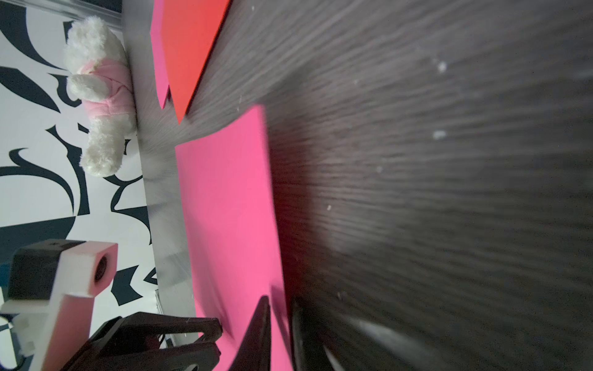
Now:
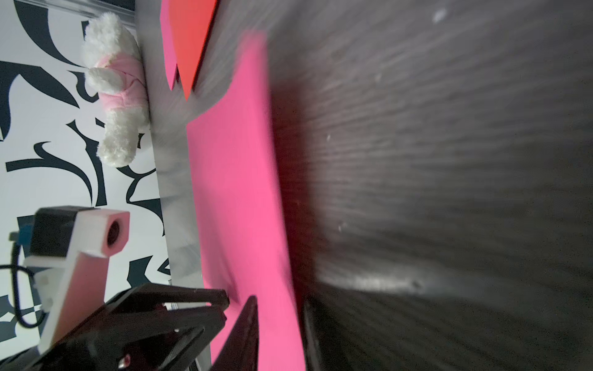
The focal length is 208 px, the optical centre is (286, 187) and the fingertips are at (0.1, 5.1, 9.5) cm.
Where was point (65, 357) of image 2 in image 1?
out of view
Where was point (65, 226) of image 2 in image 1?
[48, 267]
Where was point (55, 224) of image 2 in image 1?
[36, 265]
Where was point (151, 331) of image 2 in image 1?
out of view
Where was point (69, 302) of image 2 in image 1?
[54, 347]
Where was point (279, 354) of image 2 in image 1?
out of view
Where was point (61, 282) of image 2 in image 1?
[44, 327]
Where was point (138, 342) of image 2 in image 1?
out of view
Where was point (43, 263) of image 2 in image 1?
[24, 308]
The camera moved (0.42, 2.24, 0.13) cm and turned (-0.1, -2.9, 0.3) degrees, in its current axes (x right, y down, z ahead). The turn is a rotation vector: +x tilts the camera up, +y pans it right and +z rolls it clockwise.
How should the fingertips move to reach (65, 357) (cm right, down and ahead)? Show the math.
Match in image 1: out of view, so can't triangulate
Estimated depth ≈ 12.7 cm
Right of the camera ≈ -13.6 cm
Down from the camera ≈ 9.7 cm
Offset = (right, down, depth) − fingertips = (-13.6, 9.7, 12.7) − (0.1, 5.1, 9.5) = (-13.7, 4.6, 3.2) cm
Between the fingers? no
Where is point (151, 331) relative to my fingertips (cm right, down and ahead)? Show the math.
Match in image 1: out of view, so can't triangulate
Estimated depth ≈ 13.7 cm
Right of the camera ≈ -8.9 cm
Down from the camera ≈ 8.9 cm
Offset = (right, down, depth) − fingertips = (-8.9, 8.9, 13.7) − (0.1, 5.1, 9.5) = (-9.0, 3.8, 4.2) cm
Between the fingers? no
